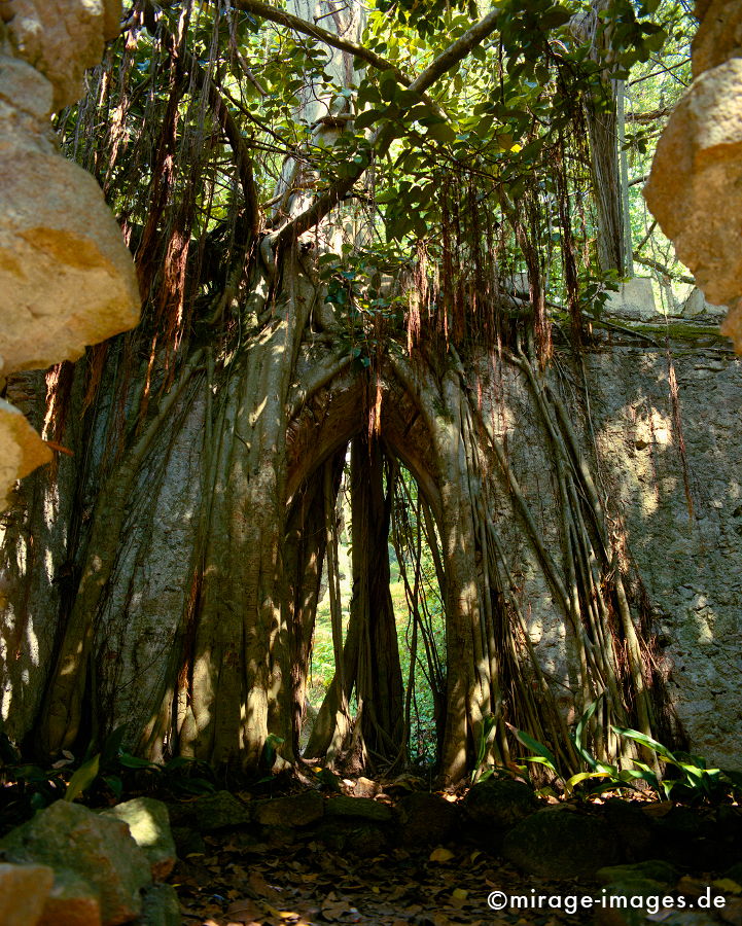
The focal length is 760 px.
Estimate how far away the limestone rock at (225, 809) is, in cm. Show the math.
Edges: (194, 811), (249, 811)
Real size ~ 21.9 cm
Apparent size = 249 - 194 = 55 px
Depth = focal length * real size / apparent size = 760 * 21.9 / 55 = 302.6 cm
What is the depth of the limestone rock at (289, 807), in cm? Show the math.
Edges: (254, 818), (324, 806)
Real size ~ 29.3 cm
Apparent size = sqrt((324 - 254)**2 + (818 - 806)**2) = 71 px
Depth = focal length * real size / apparent size = 760 * 29.3 / 71 = 313.6 cm
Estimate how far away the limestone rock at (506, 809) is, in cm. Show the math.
Edges: (463, 804), (540, 804)
Real size ~ 31.7 cm
Apparent size = 540 - 463 = 77 px
Depth = focal length * real size / apparent size = 760 * 31.7 / 77 = 312.9 cm
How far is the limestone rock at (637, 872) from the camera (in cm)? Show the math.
Edges: (596, 873), (678, 873)
Real size ~ 24.9 cm
Apparent size = 678 - 596 = 82 px
Depth = focal length * real size / apparent size = 760 * 24.9 / 82 = 230.8 cm
